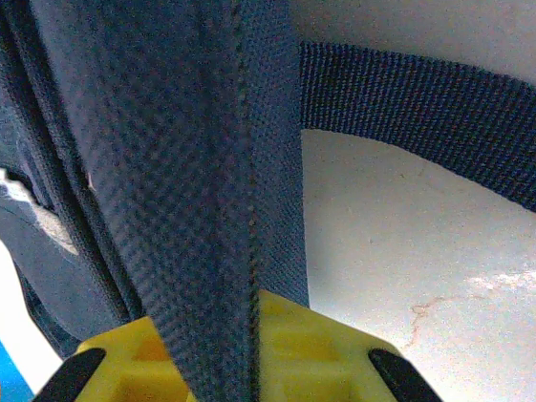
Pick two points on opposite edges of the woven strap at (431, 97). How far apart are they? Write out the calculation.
Real span ≈ 2.1 cm
Edge pixels: (411, 152), (445, 62)
Apparent span = √((445 − 411)² + (152 − 62)²) = 96 px
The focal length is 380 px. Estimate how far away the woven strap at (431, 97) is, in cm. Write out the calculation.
Distance from the camera = focal length × real span ÷ apparent span = 380 × 2.1 ÷ 96 = 8.3 cm
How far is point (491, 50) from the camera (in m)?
0.070
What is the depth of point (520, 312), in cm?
8.8
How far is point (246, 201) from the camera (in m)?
0.051
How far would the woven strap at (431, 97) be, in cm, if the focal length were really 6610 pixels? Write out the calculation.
Distance from the camera = focal length × real span ÷ apparent span = 6610 × 2.1 ÷ 96 = 144.6 cm
